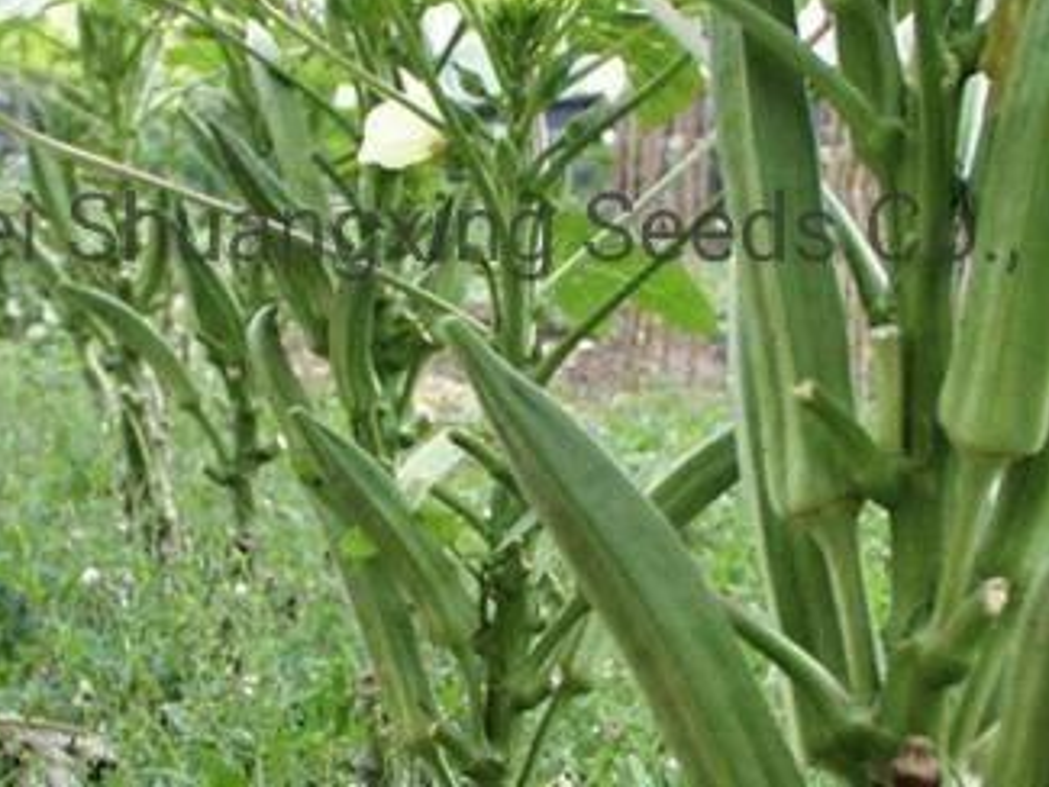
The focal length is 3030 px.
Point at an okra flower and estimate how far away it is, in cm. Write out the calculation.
Position in the image: (401, 130)
Edges: (379, 166), (427, 88)
Size in the image = √((427 − 379)² + (166 − 88)²) = 92 px
Physical size ≈ 4.0 cm
Depth = focal length × physical size ÷ size in the image = 3030 × 4.0 ÷ 92 = 131.7 cm
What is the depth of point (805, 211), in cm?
97.9
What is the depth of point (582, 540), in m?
0.960
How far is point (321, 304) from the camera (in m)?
1.475
